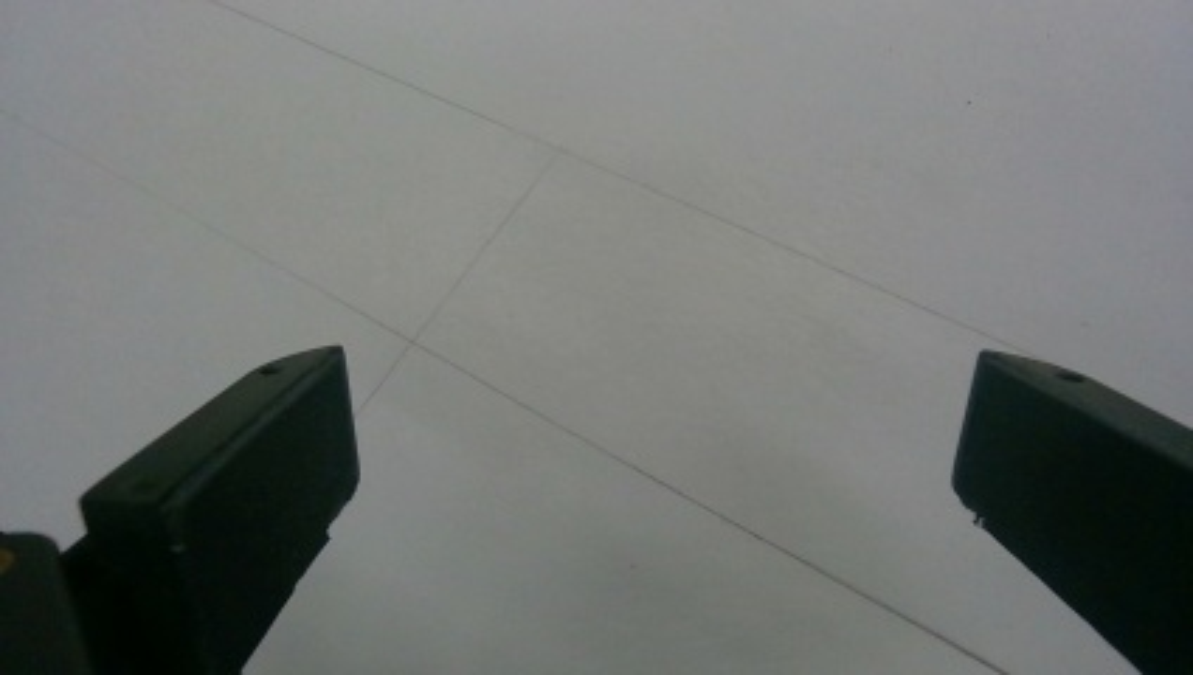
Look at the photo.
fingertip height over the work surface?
The drop is 7.8 centimeters.

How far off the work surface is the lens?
The camera is at 18.3 centimeters.

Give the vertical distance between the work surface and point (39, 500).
It's 0.0 centimeters up.

